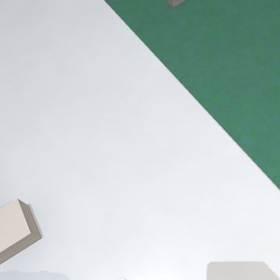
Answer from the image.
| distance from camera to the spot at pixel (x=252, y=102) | 131.1cm |
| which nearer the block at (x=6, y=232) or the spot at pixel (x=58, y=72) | the block at (x=6, y=232) |
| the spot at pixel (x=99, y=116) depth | 31.8cm |
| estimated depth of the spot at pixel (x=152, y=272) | 23.6cm |
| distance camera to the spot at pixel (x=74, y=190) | 28.0cm |
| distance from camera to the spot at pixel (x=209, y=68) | 143.7cm |
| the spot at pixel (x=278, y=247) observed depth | 23.4cm |
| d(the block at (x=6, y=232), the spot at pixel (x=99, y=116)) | 14.6cm |
